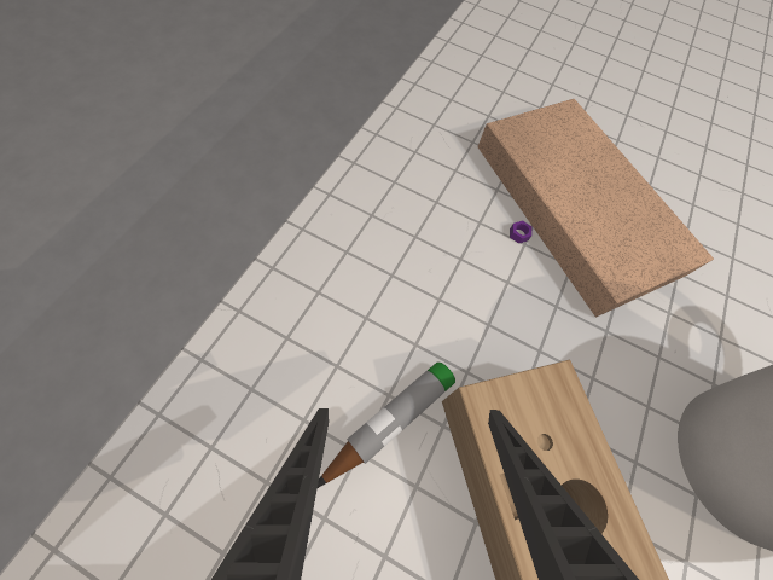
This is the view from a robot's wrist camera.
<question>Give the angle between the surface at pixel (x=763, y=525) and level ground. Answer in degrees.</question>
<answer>85 degrees</answer>
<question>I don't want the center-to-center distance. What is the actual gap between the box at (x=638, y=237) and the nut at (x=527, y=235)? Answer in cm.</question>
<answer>0.5 centimetres</answer>
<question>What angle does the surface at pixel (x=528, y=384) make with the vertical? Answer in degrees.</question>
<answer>90 degrees</answer>
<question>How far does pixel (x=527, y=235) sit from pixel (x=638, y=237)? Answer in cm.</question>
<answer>6.6 centimetres</answer>
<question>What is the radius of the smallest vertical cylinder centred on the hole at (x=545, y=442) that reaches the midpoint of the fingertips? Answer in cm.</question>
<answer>6.5 centimetres</answer>
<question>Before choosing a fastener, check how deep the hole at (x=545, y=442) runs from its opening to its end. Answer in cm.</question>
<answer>0.3 centimetres</answer>
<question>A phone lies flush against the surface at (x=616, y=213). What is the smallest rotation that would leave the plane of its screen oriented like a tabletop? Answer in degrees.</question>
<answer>0 degrees</answer>
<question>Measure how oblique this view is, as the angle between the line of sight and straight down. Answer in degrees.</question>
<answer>25 degrees</answer>
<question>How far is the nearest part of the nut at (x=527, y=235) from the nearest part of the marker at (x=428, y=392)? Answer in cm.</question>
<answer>10.4 centimetres</answer>
